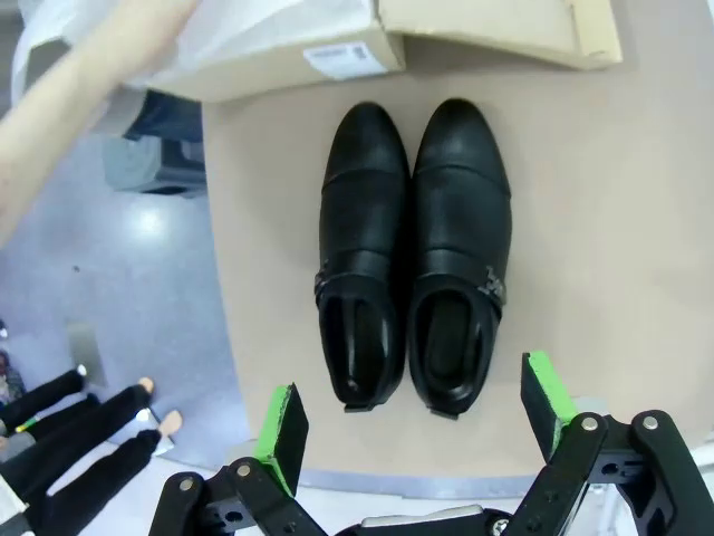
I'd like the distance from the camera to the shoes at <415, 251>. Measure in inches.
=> 12.8 in
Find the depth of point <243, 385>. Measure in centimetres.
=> 46.5 cm
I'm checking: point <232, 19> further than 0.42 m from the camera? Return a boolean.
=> false
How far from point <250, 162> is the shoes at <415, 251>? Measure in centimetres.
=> 20.8 cm
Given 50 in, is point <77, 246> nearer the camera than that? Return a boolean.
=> false
